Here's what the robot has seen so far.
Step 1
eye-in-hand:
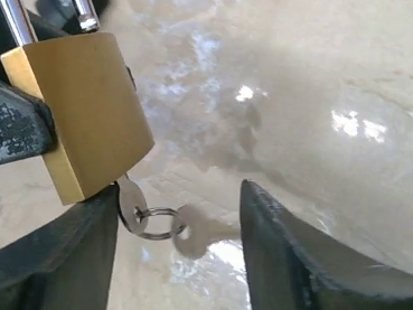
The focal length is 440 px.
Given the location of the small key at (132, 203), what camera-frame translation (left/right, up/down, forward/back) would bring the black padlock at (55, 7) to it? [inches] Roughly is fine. 3 inches right / 5 inches down / 7 inches back
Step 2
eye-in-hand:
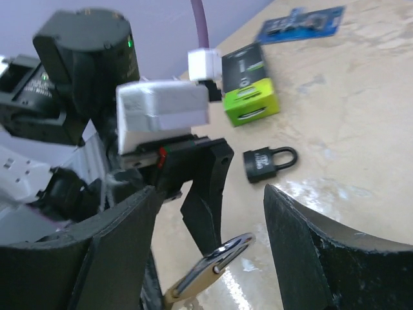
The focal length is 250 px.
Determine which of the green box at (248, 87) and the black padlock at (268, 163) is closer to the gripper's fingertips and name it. The black padlock
